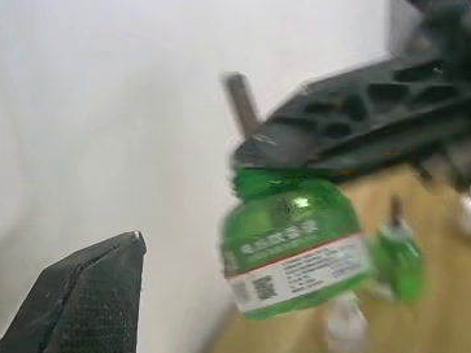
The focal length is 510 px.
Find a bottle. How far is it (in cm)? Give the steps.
Pixel: (293, 248)
Edges: (273, 170), (306, 306)
Size in the image = √((306 − 273)² + (306 − 170)²) = 140 px
Physical size ≈ 4.0 cm
Distance = focal length × physical size ÷ size in the image = 510 × 4.0 ÷ 140 = 14.6 cm
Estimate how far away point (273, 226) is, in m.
0.144
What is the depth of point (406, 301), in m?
0.353
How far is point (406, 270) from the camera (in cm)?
34.8
